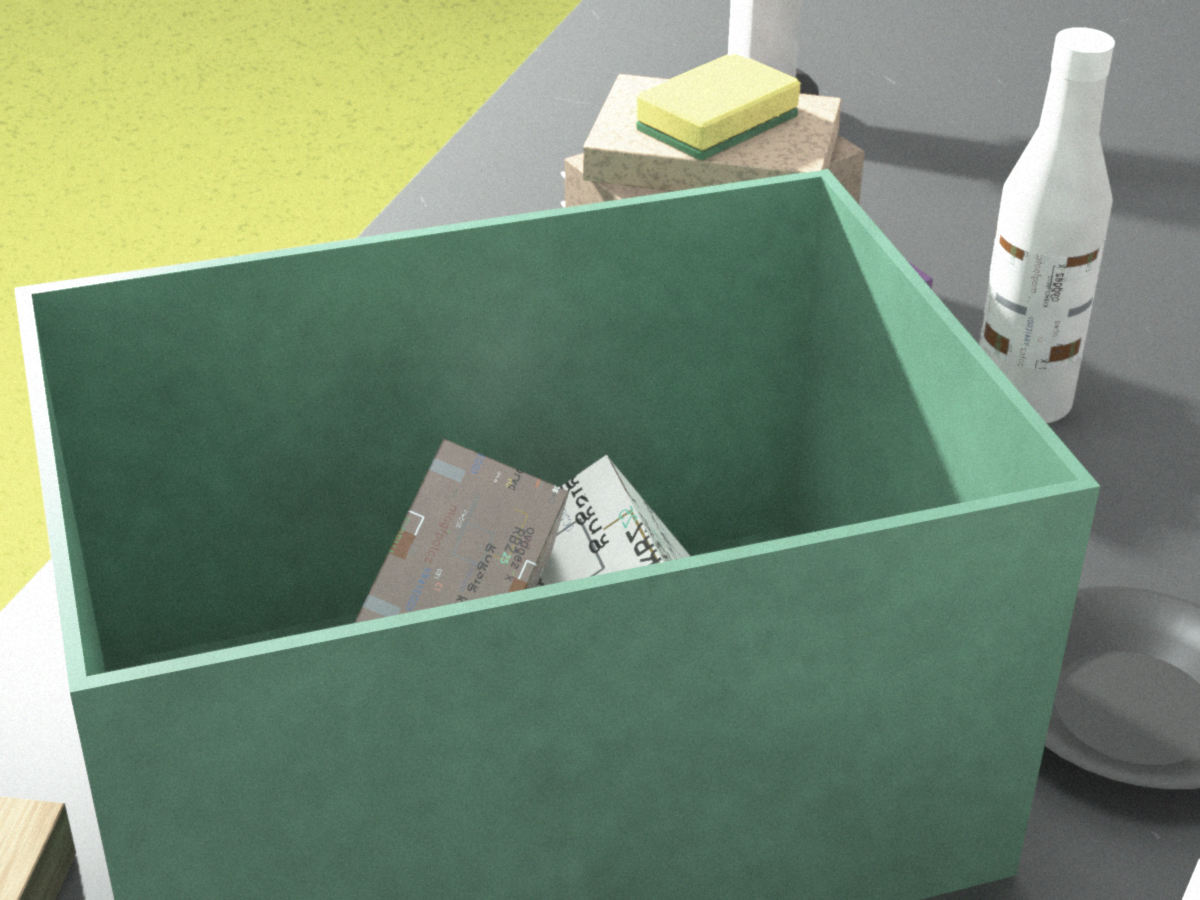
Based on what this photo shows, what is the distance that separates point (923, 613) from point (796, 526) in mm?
300

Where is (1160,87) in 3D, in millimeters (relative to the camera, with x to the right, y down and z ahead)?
(440, -285, 1485)

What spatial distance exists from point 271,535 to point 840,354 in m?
0.292

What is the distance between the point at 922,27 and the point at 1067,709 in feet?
2.640

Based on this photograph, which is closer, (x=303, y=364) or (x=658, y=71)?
(x=303, y=364)

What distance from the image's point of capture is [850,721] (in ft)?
2.456

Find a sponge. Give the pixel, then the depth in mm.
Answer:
[717,106], 1100 mm

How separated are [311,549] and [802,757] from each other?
11.91 inches

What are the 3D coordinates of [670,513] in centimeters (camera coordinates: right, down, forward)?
(3.7, 3.4, 100.2)

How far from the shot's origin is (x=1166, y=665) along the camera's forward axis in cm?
95.0

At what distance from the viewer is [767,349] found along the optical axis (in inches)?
37.69

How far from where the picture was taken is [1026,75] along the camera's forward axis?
1500mm

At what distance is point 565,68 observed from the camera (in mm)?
1500

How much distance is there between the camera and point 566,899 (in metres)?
0.758

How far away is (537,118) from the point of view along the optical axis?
143.1 centimetres

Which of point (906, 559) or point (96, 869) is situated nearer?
point (906, 559)

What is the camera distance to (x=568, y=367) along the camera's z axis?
925mm

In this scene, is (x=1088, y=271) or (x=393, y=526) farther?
(x=1088, y=271)
